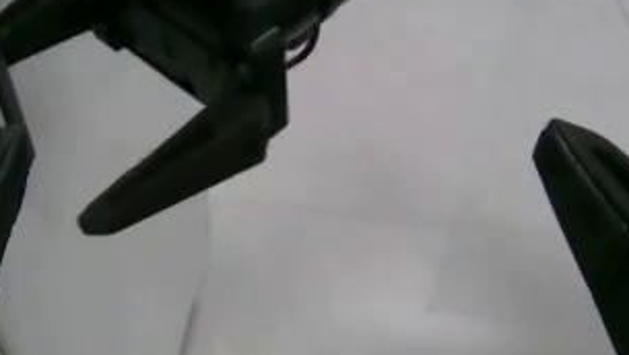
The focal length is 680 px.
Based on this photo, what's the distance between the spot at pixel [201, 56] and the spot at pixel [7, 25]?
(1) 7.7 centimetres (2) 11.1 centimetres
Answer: (1)
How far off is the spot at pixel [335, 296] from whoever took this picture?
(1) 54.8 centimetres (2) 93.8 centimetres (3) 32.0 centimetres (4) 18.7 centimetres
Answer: (2)
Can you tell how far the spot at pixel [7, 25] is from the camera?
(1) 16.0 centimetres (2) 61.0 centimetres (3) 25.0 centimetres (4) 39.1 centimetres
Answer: (3)
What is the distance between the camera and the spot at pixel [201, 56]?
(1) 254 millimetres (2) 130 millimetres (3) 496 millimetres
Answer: (1)
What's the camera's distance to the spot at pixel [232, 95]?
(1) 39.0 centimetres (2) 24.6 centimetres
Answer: (2)
